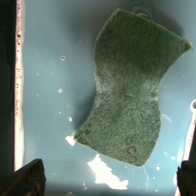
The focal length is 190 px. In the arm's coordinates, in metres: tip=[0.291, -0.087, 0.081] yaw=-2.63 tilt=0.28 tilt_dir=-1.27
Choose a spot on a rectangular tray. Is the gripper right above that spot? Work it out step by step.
Rectangular tray: pixel (53, 68)
Spot straight below the gripper: (106, 131)
Offset right in the picture ≈ -0.047 m
Offset up in the picture ≈ 0.051 m
Picture right, in the arm's axes = (cos(yaw), sin(yaw)) = (cos(-2.63), sin(-2.63)) = (-0.872, -0.490)
Picture up, in the arm's axes = (-sin(yaw), cos(yaw)) = (0.490, -0.872)
Move = offset right × picture right + offset up × picture up = -0.047 × (-0.872, -0.490) + 0.051 × (0.490, -0.872) = (0.066, -0.021) m
New position = tip + move = (0.291, -0.087) + (0.066, -0.021) = (0.357, -0.108) m
Distance to move = √(0.066² + (-0.021)²) = 0.069 m
Lined up (within 0.02 m)? 0.069 ≥ 0.02, so no
